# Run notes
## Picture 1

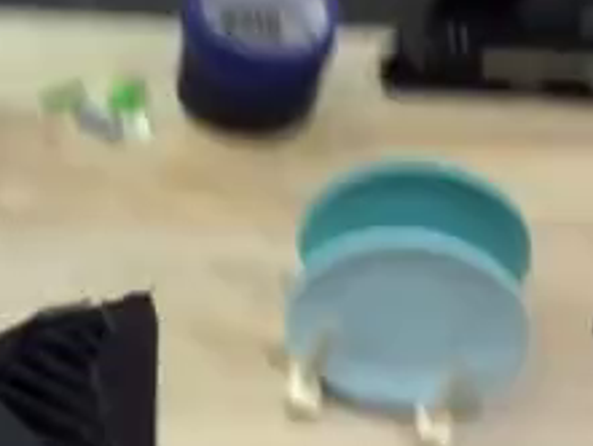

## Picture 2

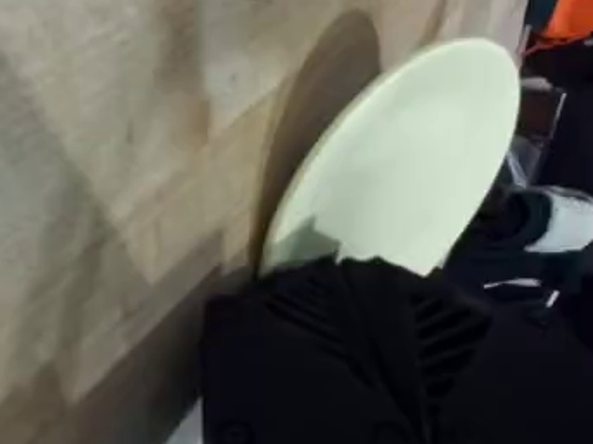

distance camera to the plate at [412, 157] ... 20 cm.
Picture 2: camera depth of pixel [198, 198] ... 14 cm.
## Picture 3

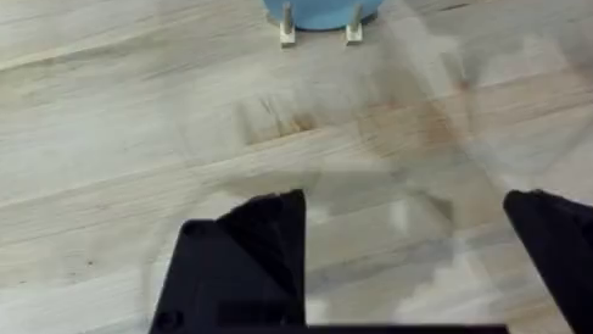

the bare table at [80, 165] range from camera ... 45 cm.
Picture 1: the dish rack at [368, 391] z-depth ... 51 cm.
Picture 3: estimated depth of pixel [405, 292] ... 44 cm.
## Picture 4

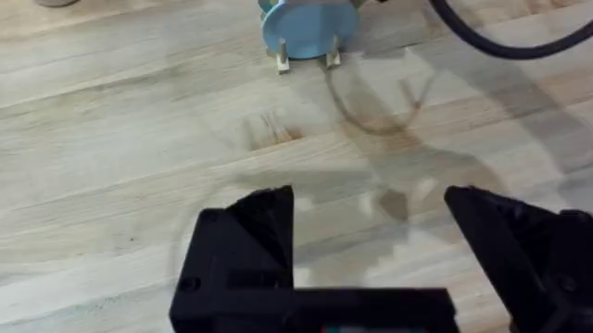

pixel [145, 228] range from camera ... 44 cm.
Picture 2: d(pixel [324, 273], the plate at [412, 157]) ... 5 cm.
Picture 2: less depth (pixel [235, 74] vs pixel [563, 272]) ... Pixel [235, 74].
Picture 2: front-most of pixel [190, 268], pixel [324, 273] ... Pixel [190, 268].
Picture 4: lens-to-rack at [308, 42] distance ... 42 cm.
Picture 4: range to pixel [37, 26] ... 46 cm.
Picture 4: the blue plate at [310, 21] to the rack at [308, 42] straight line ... 4 cm.
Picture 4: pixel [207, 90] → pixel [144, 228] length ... 20 cm.
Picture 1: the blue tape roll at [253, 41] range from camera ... 59 cm.
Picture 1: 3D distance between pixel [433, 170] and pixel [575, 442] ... 17 cm.
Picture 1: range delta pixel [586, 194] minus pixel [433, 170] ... 18 cm.
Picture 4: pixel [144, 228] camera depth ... 44 cm.
